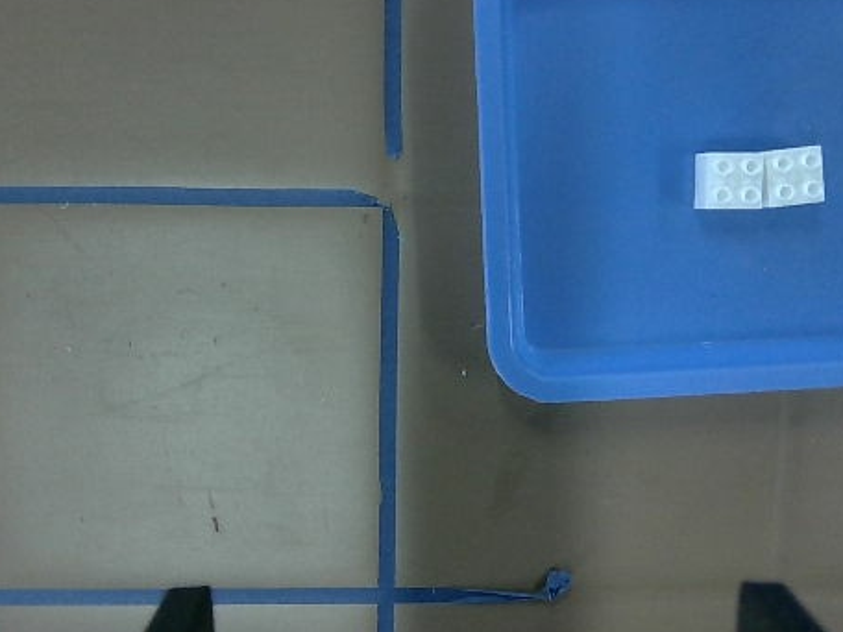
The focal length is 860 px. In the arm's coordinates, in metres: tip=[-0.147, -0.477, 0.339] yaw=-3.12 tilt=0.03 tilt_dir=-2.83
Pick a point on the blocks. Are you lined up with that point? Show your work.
Blocks: at (760, 180)
Spot straight below the gripper: (415, 326)
Error right in the picture ≈ 0.195 m
Error up in the picture ≈ 0.084 m
Picture right, in the arm's axes = (cos(yaw), sin(yaw)) = (cos(-3.12), sin(-3.12)) = (-1.000, -0.022)
Picture up, in the arm's axes = (-sin(yaw), cos(yaw)) = (0.022, -1.000)
Move = error right * picture right + error up * picture up = 0.195 * (-1.000, -0.022) + 0.084 * (0.022, -1.000) = (-0.193, -0.088) m
New position = tip + move = (-0.147, -0.477) + (-0.193, -0.088) = (-0.340, -0.565) m
Distance to move = sqrt((-0.193)^2 + (-0.088)^2) = 0.212 m
Lined up (within 0.02 m)? 0.212 >= 0.02, so no
